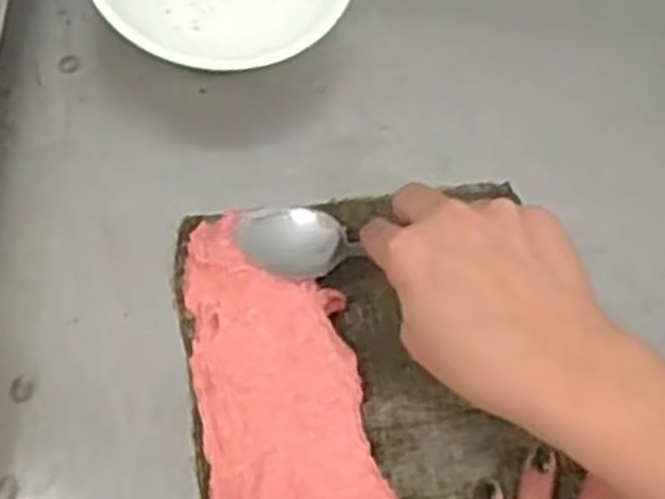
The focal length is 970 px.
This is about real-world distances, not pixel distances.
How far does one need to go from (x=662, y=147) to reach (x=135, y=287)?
300 millimetres

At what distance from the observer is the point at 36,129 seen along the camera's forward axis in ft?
1.632

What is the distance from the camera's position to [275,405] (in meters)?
0.464

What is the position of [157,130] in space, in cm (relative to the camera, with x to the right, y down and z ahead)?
(-9.3, -6.3, 50.4)

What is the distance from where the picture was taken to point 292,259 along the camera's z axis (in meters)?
0.461

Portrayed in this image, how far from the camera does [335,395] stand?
462mm

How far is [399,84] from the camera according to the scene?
54.5 cm

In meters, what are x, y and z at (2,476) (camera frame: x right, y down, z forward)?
(-0.148, 0.101, 0.435)

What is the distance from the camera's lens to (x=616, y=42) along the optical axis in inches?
22.48

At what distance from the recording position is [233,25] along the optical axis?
1.691 ft

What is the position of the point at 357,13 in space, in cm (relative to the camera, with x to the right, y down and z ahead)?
(1.4, -13.7, 55.1)

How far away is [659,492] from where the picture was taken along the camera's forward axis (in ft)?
1.127

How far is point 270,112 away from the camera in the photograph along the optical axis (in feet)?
1.699

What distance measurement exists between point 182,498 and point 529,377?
173mm

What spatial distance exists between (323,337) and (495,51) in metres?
0.206
